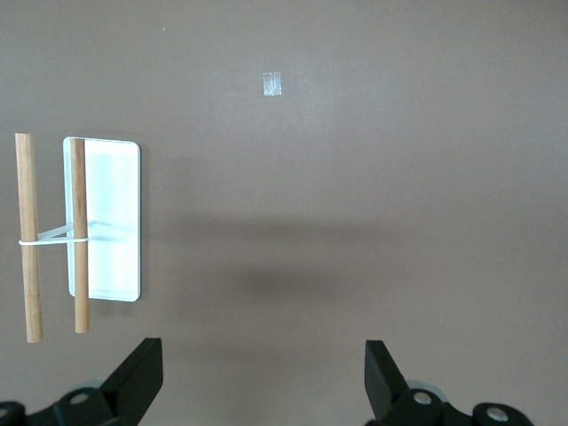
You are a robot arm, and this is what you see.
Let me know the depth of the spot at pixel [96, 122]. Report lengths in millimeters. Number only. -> 487
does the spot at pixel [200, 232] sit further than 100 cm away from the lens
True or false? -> False
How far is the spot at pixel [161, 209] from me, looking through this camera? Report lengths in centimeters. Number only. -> 50.9
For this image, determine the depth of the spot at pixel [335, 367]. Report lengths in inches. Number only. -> 21.7
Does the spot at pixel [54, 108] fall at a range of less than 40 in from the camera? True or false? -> True
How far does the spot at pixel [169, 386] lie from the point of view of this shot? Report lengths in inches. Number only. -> 22.1
